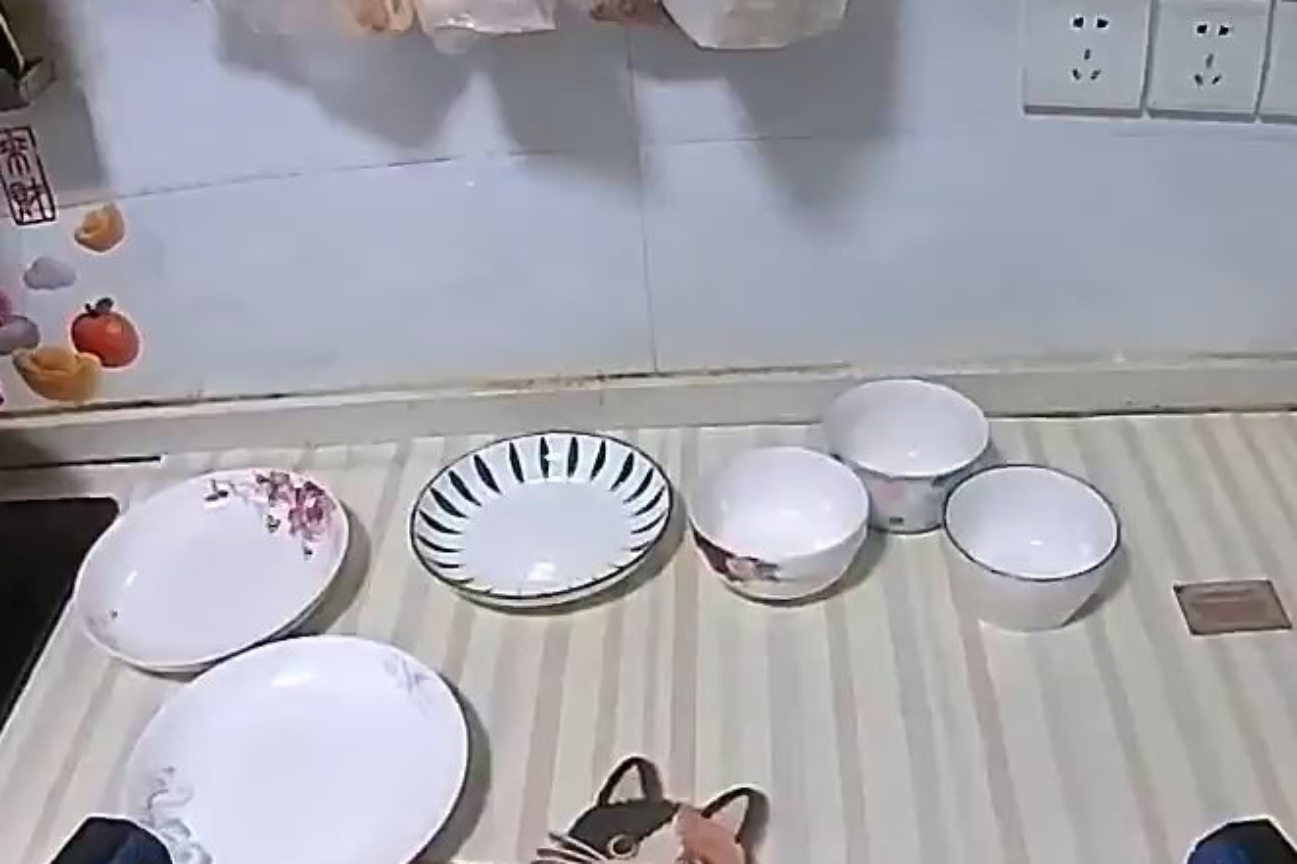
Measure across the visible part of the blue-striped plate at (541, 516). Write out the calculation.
Physical size: about 18.6 cm
Opposite edges: (410, 544), (677, 500)
Size in pixels = sqrt((677 - 410)^2 + (544 - 500)^2) = 271 px
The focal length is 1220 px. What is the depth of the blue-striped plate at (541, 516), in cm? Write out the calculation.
Depth = focal length * physical size / size in pixels = 1220 * 18.6 / 271 = 83.7 cm
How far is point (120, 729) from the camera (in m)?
0.709
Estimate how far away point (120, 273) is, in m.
0.854
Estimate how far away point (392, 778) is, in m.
0.673
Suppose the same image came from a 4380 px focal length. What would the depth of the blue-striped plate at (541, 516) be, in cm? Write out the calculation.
Depth = focal length * physical size / size in pixels = 4380 * 18.6 / 271 = 300.6 cm
